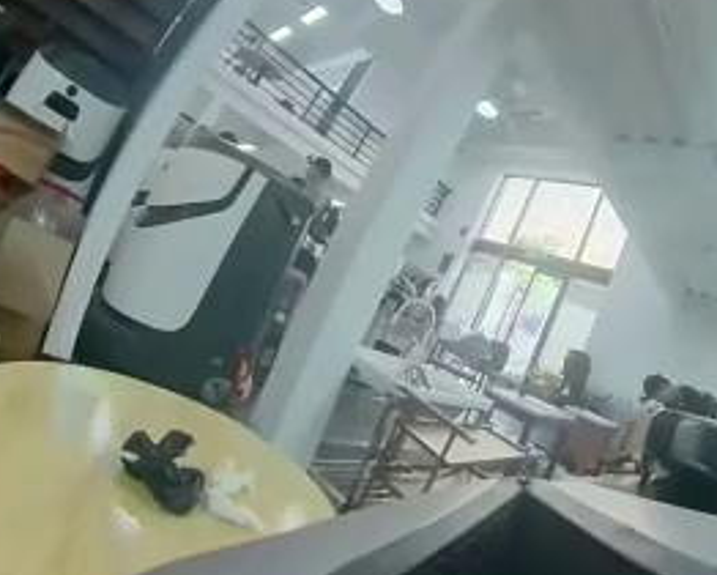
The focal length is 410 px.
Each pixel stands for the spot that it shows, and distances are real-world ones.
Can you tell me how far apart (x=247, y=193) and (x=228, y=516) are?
4.885 feet

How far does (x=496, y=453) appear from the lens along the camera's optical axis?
5.065 ft

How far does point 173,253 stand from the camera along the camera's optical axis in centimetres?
177.9

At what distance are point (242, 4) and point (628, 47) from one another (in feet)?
6.524

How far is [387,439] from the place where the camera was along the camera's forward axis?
161.2 cm

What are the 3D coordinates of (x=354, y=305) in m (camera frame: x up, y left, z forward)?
(-0.072, 0.018, 1.744)

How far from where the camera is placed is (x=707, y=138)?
6.530 ft

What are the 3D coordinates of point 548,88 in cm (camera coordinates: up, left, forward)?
(122.4, -106.9, 216.4)

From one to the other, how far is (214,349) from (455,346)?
7.680 feet

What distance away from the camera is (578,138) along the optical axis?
244.7 cm

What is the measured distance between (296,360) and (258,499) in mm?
1085

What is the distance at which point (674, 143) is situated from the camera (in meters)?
2.256

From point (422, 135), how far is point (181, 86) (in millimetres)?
927

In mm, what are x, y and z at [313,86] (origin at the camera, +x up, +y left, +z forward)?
(3491, 957, 7236)

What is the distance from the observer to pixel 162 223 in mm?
1751

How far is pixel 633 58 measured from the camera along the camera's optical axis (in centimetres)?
183.4

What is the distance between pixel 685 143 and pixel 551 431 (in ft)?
7.908

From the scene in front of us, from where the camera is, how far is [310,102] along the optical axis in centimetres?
723.4
